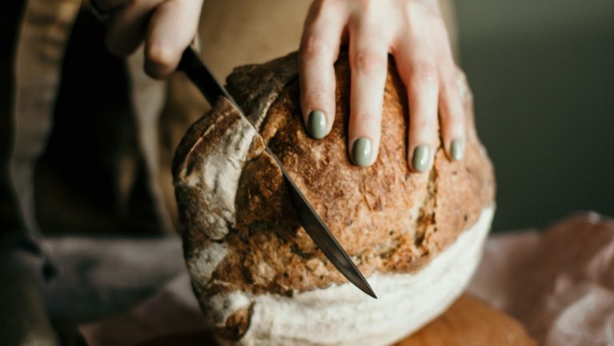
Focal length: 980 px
Q1. Can you tell if the knife near x=296, y=195 is more than 1100 millimeters away from the camera?
A1. no

Q2. hey which is further back, the spot at pixel x=600, y=237 or the spot at pixel x=193, y=60
A2. the spot at pixel x=600, y=237

Q3. Tell me if the spot at pixel x=300, y=294 is beyond 1400 millimeters from the camera.
A3. no

Q4. Calculate the distance from the spot at pixel x=193, y=60 to the knife near x=296, y=195. (in millimetres) No need to be exact.
A4. 134 millimeters

Q5. Between the spot at pixel x=191, y=141 and the spot at pixel x=300, y=294, what's the distance, in millimetres? No need to be exact.
A5. 117 millimeters

Q6. How far does the camera sit from the spot at pixel x=191, y=141, in millimetres? No need to be exact.
A6. 614 millimeters

